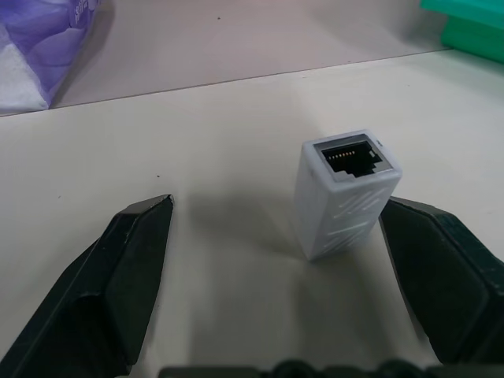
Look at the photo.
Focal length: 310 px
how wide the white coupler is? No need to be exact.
30 mm

